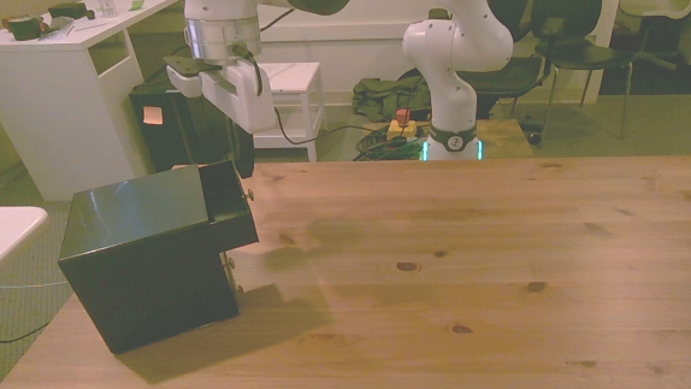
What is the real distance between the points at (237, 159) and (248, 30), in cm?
18.1
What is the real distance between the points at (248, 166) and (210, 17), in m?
0.21
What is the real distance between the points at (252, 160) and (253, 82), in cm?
15.9
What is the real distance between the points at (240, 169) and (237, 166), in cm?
0.6
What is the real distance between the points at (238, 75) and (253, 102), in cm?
3.4
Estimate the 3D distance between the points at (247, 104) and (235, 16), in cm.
10.6
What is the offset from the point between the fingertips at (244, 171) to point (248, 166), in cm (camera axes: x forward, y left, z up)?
-1.1, -0.9, 0.6
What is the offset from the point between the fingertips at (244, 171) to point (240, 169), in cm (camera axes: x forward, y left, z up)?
-1.7, 0.2, 0.3
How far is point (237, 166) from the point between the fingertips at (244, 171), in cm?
1.7
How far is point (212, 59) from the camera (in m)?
0.57
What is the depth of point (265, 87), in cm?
55.3
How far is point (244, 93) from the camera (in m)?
0.54
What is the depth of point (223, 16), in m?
0.55
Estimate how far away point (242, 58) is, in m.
0.55
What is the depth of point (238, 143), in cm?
64.5
